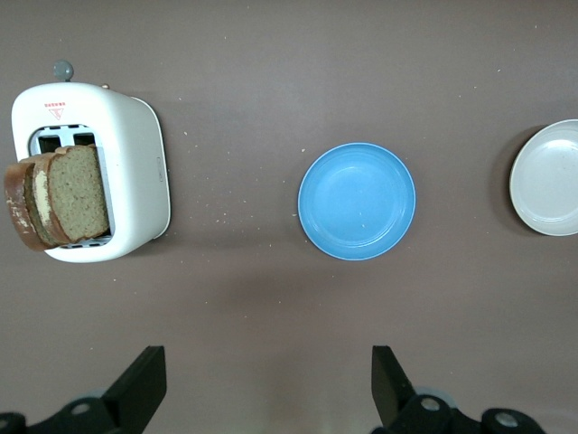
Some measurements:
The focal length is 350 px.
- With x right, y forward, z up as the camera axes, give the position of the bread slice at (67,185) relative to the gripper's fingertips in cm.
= (-23.9, 22.0, 10.1)
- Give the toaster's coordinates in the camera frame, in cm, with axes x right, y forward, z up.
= (-28.1, 41.1, 12.5)
